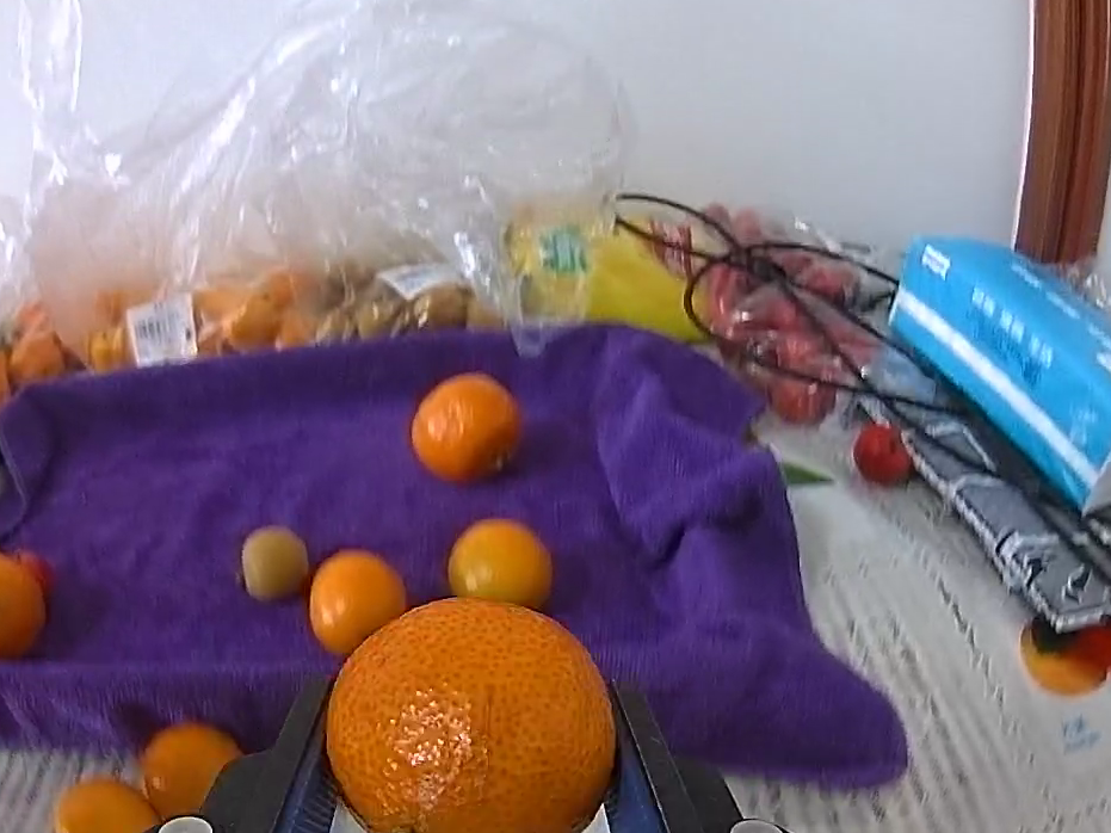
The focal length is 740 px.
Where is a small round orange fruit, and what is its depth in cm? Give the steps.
Pixel: (353, 590)
Edges: (312, 626), (390, 567)
Size in pixels = √((390 - 312)² + (626 - 567)²) = 98 px
Physical size ≈ 3.1 cm
Depth = focal length × physical size / size in pixels = 740 × 3.1 / 98 = 23.4 cm
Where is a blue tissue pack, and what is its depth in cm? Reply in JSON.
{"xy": [1043, 363], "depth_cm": 24.4}
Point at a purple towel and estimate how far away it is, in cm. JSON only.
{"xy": [142, 476], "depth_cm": 33.2}
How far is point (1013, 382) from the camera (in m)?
0.265
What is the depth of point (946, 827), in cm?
16.6
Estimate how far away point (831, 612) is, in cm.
23.6
